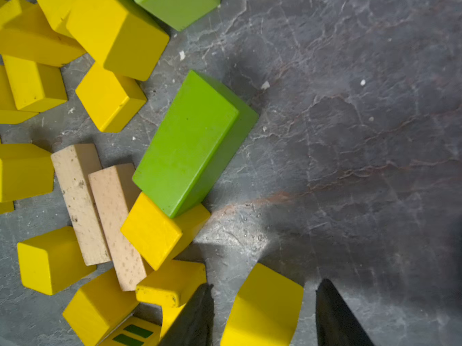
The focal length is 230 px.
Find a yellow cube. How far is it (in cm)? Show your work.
Location: (264, 317)
Edges: (232, 307), (293, 334)
Size in the image = √((293 - 232)² + (334 - 307)²) = 67 px
True size ≈ 3.0 cm
Depth = focal length · true size / size in the image = 230 · 3.0 / 67 = 10.3 cm
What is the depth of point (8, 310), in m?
0.220
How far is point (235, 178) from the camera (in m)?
0.132
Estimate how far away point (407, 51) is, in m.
0.100
